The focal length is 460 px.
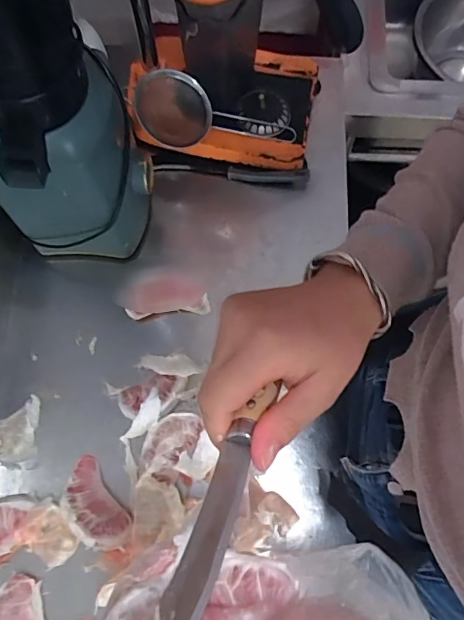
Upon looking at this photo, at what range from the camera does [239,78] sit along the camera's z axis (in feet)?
2.141

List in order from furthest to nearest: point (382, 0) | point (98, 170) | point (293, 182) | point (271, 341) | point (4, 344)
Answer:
point (382, 0) > point (293, 182) > point (4, 344) > point (98, 170) > point (271, 341)

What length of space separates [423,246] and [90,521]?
411 millimetres

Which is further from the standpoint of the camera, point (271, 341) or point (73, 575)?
point (73, 575)

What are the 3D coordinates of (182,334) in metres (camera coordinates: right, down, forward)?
(-0.061, 0.030, 0.571)

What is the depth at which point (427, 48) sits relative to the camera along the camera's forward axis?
0.920m

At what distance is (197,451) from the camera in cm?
50.1

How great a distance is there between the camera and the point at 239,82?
0.652 m

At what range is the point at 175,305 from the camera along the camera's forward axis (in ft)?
1.903

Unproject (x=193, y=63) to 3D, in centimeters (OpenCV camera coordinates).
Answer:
(-5.4, -34.6, 66.1)

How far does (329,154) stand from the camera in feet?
2.130

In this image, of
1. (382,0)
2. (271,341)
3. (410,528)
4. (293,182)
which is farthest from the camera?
(382,0)

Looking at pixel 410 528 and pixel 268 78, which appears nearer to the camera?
pixel 410 528

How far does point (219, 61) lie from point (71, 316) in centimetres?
41.1

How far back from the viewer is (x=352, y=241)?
30.7cm

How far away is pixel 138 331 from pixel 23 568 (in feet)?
0.916

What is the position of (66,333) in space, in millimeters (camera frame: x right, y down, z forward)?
(-203, 29, 572)

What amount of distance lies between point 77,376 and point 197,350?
14.6 centimetres

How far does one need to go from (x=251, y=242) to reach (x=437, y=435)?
15.36 inches

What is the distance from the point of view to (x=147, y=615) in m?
0.173

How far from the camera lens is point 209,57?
0.665 metres

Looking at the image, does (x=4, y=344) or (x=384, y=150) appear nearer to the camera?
(x=4, y=344)

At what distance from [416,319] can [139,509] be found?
0.337 meters
